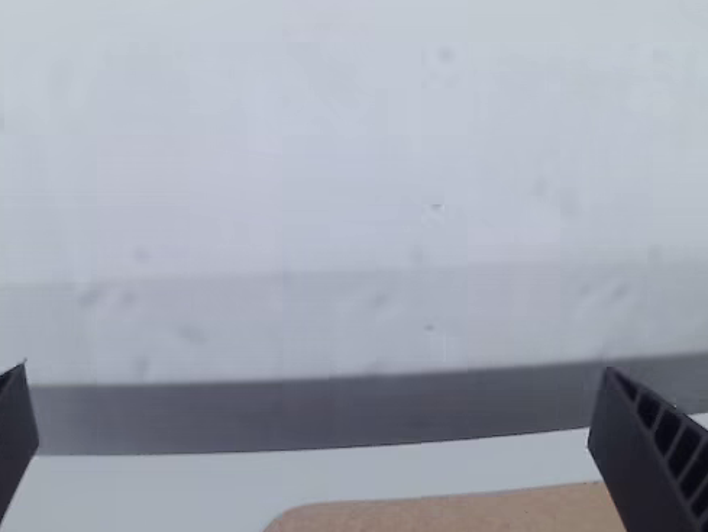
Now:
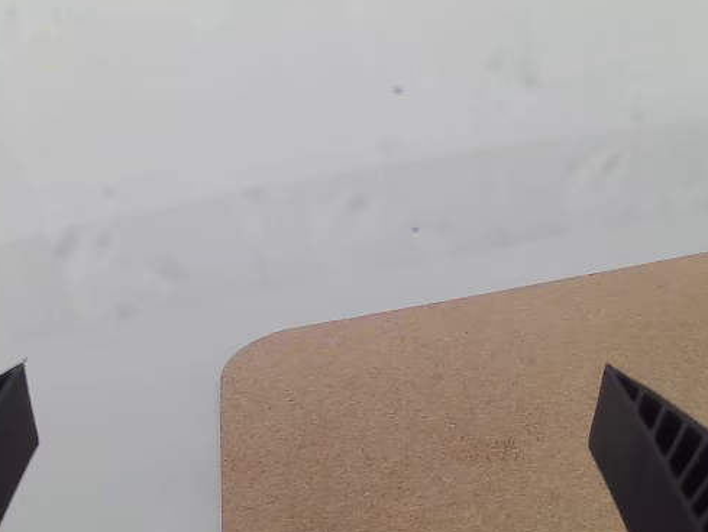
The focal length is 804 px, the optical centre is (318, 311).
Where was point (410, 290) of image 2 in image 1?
[426, 477]
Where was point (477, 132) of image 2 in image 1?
[501, 250]
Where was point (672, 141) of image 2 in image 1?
[683, 273]
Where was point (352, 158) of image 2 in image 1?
[379, 259]
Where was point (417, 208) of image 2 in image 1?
[432, 307]
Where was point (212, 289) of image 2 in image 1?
[226, 351]
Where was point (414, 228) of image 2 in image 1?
[426, 324]
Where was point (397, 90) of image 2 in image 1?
[435, 205]
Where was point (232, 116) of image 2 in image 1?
[270, 208]
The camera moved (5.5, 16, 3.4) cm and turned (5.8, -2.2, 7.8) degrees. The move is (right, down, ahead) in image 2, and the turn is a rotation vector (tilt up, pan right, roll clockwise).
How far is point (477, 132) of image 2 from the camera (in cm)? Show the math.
In image 1: (501, 250)
Lens distortion: too large to triangulate
Depth ~ 72.7 cm
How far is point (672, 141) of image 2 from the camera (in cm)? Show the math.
In image 1: (683, 273)
Lens distortion: too large to triangulate
Depth ~ 74.3 cm
